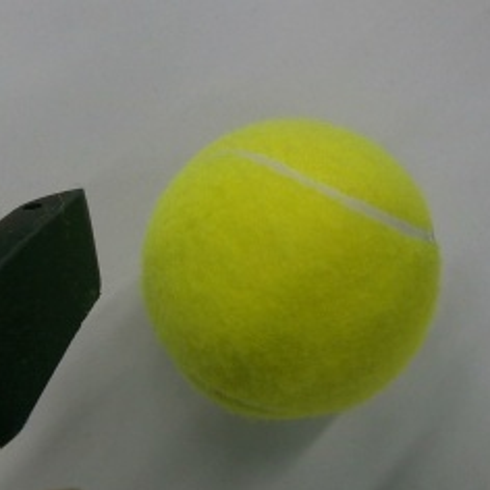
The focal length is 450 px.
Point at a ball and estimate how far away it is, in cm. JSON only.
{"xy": [291, 268], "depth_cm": 7.2}
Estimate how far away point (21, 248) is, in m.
0.069
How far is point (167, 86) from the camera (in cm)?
14.2
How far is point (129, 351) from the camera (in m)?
0.125
